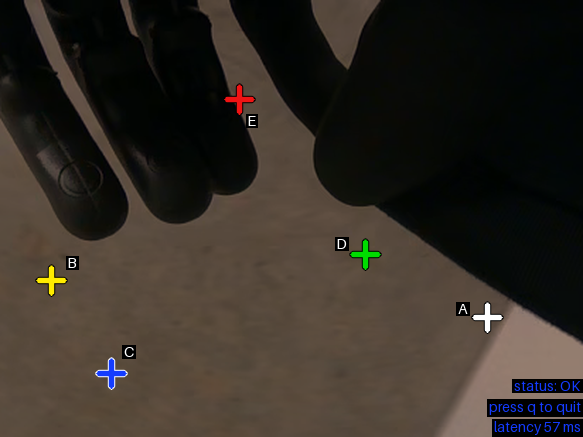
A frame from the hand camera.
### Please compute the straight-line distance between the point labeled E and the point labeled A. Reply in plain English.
Just about 0.299 m.

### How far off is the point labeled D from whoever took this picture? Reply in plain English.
0.512 m, roughly.

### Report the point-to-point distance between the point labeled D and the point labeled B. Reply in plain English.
Looks like 0.292 m.

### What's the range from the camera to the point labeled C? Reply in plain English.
0.496 m.

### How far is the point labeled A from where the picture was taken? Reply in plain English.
Looks like 0.511 m.

